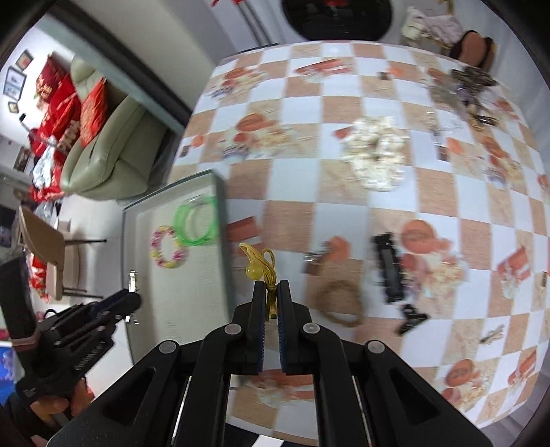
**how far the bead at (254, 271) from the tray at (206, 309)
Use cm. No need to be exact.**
18 centimeters

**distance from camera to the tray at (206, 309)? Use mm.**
275 millimeters

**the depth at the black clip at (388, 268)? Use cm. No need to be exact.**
21 centimeters

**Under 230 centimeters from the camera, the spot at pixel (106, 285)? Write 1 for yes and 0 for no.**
1

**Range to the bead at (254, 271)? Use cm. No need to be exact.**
14 centimeters

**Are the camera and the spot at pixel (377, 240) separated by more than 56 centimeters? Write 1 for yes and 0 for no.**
0

